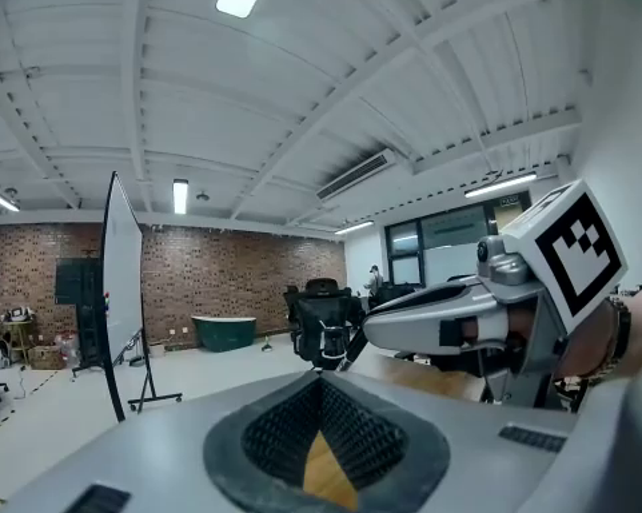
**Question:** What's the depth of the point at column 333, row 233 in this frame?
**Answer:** Depth: 6.235 metres.

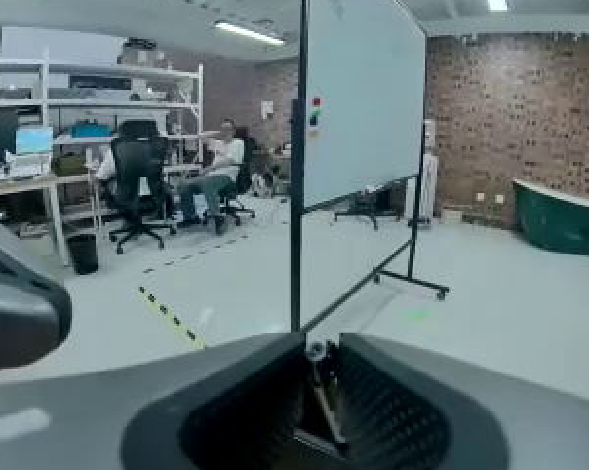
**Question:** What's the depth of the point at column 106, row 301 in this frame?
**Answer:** Depth: 1.856 metres.

